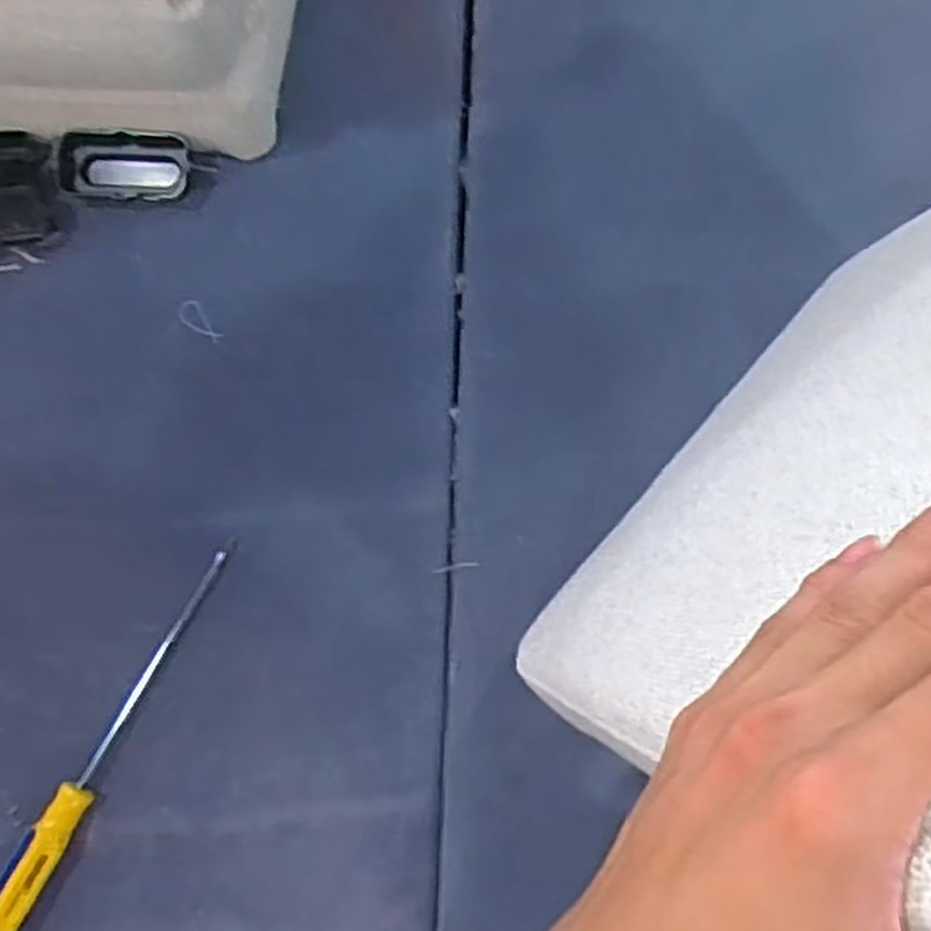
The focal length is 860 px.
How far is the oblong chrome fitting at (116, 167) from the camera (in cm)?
74.0
